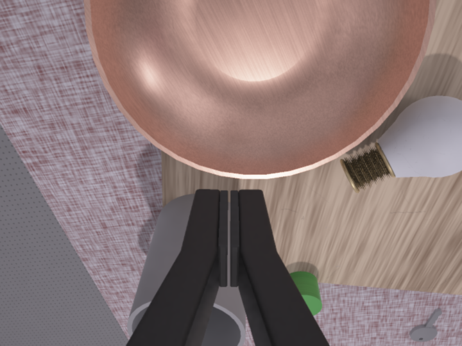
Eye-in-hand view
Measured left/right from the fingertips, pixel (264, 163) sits 2.2 centimetres to the right.
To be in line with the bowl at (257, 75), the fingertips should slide 1.7 centimetres to the right.
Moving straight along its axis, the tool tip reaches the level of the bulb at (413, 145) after 9.5 centimetres.
